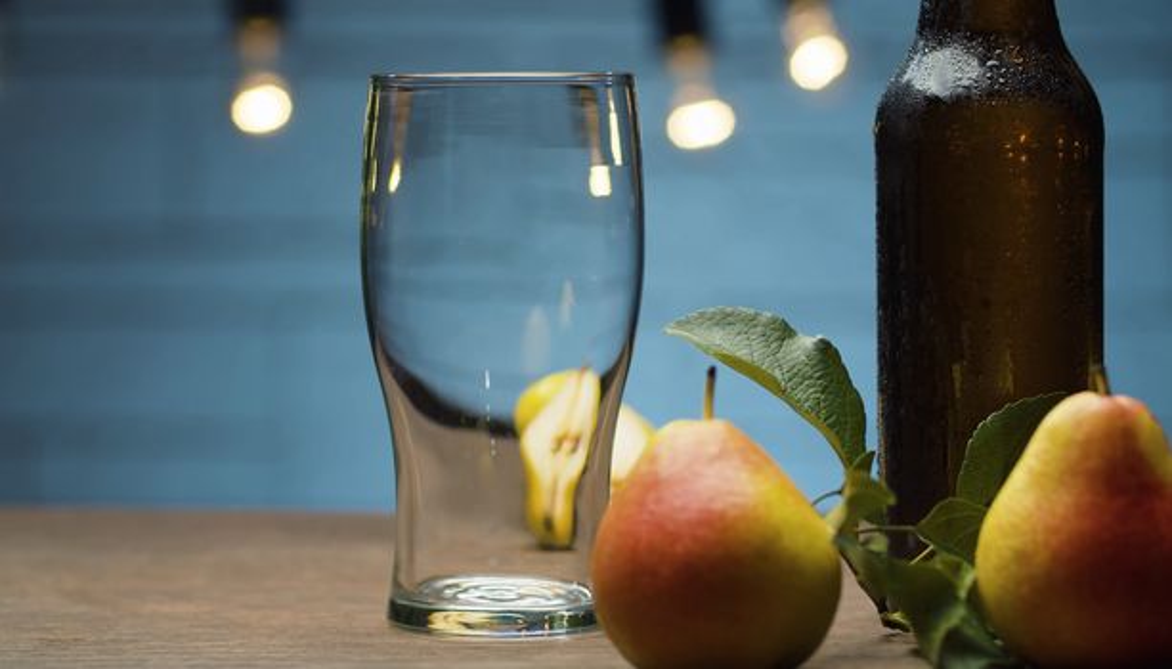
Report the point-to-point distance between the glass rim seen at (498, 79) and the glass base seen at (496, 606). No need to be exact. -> around 15 cm
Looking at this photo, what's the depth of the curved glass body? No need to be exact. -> around 79 cm
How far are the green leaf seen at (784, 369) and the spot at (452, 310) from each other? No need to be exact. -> around 9 cm
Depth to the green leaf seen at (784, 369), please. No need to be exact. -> around 78 cm
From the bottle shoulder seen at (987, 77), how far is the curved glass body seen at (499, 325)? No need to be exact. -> around 18 cm
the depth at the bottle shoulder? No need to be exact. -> around 86 cm
